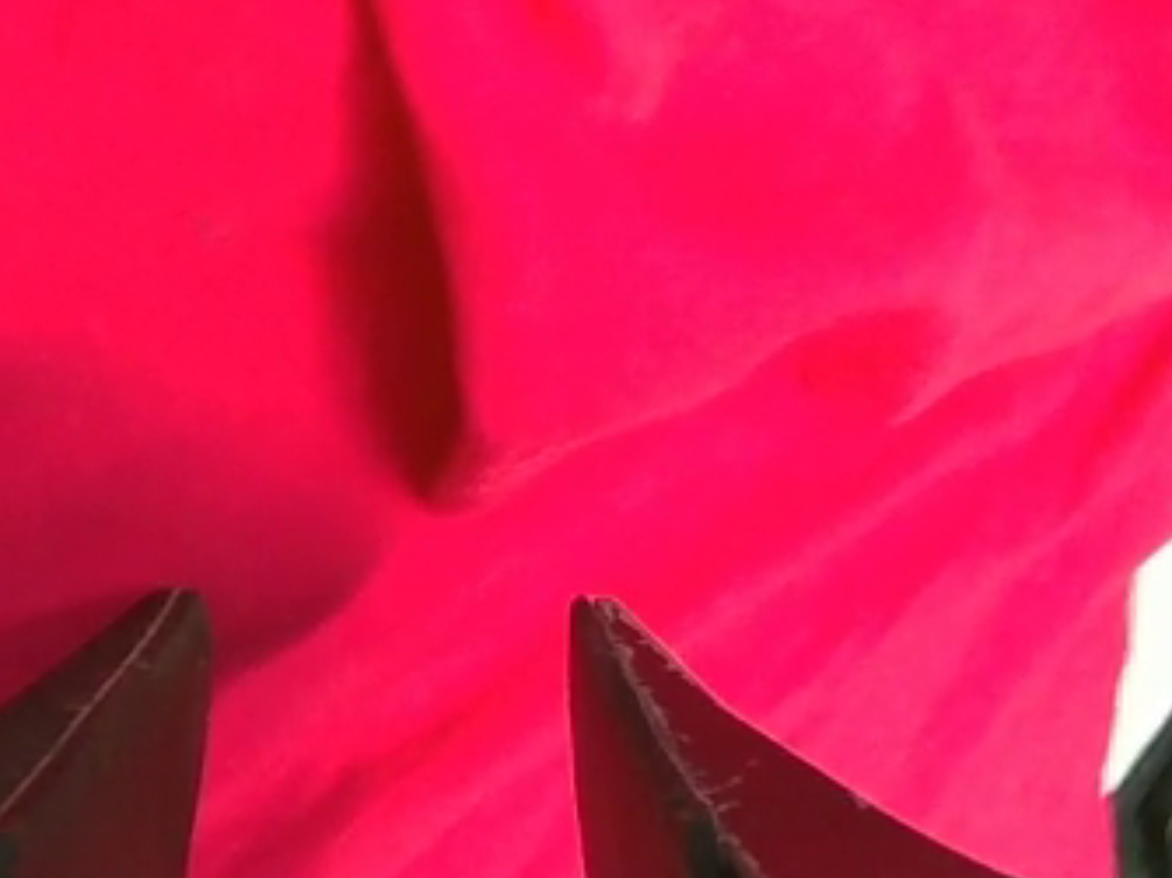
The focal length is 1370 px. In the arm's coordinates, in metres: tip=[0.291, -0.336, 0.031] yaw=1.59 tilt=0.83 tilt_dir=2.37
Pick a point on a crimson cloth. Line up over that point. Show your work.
Crimson cloth: pixel (393, 103)
Going straight down, the gripper lands at: (311, 576)
Gap right in the picture ≈ 0.010 m
Gap up in the picture ≈ 0.054 m
Picture right, in the arm's axes = (cos(yaw), sin(yaw)) = (cos(1.59), sin(1.59)) = (-0.019, 1.000)
Picture up, in the arm's axes = (-sin(yaw), cos(yaw)) = (-1.000, -0.019)
Move = gap right · picture right + gap up · picture up = 0.010 · (-0.019, 1.000) + 0.054 · (-1.000, -0.019) = (-0.054, 0.009) m
New position = tip + move = (0.291, -0.336) + (-0.054, 0.009) = (0.237, -0.327) m
Distance to move = √((-0.054)² + 0.009²) = 0.055 m
Lined up before moving (within 0.02 m)? 0.055 ≥ 0.02, so no
